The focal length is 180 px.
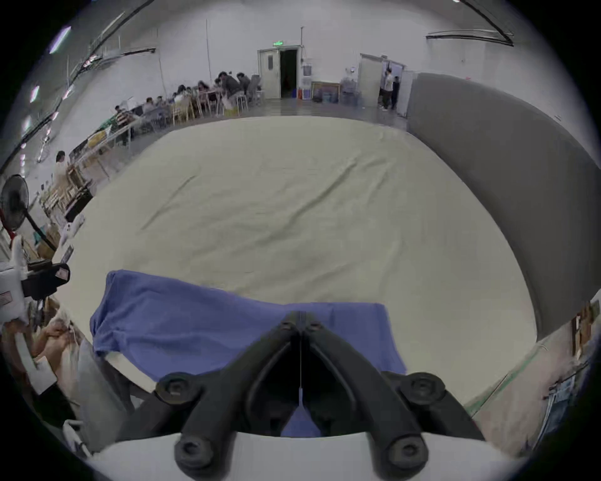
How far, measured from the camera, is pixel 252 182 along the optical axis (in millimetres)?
469

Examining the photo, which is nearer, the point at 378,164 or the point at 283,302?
the point at 283,302

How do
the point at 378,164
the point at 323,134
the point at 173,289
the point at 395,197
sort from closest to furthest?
the point at 173,289 → the point at 395,197 → the point at 378,164 → the point at 323,134

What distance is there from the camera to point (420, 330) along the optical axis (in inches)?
8.82

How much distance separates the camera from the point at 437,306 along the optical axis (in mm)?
246

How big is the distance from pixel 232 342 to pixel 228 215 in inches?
10.59

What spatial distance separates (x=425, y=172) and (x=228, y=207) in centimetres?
72.5

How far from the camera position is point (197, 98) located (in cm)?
348.9

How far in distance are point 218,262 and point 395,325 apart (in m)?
0.320

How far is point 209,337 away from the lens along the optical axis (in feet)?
0.696

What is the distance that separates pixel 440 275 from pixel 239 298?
38.0 cm

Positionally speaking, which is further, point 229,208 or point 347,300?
point 229,208

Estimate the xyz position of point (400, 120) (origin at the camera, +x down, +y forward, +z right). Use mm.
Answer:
(-3814, 4210, 3169)

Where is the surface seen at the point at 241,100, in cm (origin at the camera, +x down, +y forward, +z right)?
(-377.1, 365.3, -158.2)

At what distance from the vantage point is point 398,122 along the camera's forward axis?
394.4 centimetres

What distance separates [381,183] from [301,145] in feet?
1.184

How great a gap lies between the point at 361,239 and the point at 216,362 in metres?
0.328

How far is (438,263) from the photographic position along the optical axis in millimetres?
304

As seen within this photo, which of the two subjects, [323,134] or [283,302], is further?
[323,134]

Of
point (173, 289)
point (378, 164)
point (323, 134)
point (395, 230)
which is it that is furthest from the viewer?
point (323, 134)

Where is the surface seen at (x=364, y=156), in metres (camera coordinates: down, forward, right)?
(-0.321, 0.602, 0.244)

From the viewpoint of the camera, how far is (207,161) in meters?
0.578

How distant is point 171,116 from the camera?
3708 mm
